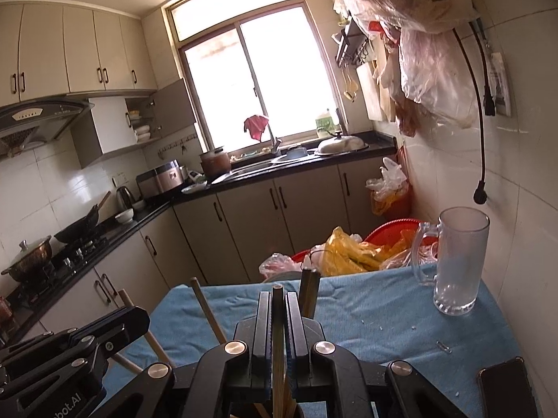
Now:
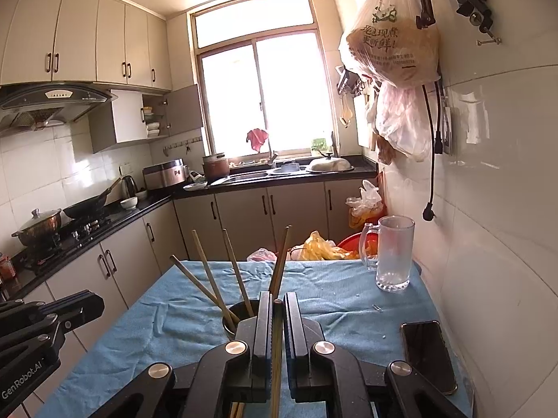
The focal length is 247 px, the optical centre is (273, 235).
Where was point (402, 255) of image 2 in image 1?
[472, 265]
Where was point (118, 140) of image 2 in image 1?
[104, 150]
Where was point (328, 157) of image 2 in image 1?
[338, 136]
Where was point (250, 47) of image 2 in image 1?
[234, 31]
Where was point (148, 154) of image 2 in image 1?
[143, 160]
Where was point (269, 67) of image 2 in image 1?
[258, 48]
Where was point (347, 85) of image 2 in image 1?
[347, 55]
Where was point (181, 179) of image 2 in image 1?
[178, 182]
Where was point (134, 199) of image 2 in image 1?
[130, 211]
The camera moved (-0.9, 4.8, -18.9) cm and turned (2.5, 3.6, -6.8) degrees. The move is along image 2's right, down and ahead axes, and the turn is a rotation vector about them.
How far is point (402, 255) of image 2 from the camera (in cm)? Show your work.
In image 1: (472, 265)
Lens distortion: too large to triangulate
Estimated depth ~ 46.5 cm
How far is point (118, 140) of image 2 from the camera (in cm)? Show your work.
In image 1: (104, 150)
Lens distortion: too large to triangulate
Estimated depth ~ 142.5 cm
